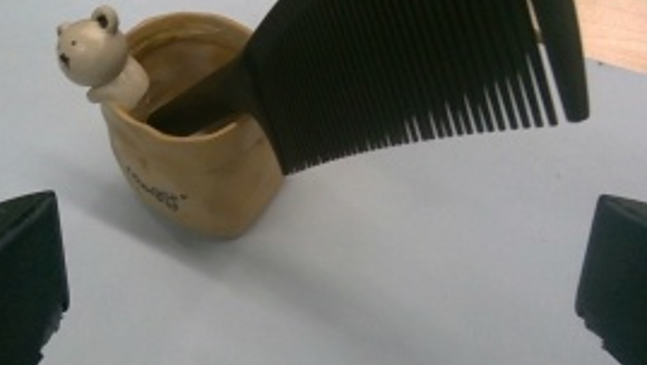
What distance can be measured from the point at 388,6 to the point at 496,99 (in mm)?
33

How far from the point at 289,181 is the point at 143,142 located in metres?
0.090

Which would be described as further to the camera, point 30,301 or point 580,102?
point 580,102

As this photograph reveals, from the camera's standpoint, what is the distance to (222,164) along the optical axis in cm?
19.9

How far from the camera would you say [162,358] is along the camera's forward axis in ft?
0.713

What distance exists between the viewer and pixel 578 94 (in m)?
0.097

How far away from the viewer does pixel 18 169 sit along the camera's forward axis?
274 millimetres

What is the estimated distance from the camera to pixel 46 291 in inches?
3.15

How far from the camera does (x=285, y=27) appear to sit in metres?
0.151

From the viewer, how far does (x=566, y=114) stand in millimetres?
100

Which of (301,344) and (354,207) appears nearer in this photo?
(301,344)

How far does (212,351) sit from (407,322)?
0.275 feet

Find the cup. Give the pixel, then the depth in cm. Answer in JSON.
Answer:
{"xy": [191, 154], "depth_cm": 19.1}

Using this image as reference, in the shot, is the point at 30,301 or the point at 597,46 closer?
the point at 30,301

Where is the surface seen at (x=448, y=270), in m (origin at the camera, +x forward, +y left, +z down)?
(0.240, -0.055, 0.039)

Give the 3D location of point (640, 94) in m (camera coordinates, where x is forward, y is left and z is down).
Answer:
(0.295, -0.168, -0.047)

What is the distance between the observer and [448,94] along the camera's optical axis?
0.397 ft

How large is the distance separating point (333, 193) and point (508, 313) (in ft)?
0.311
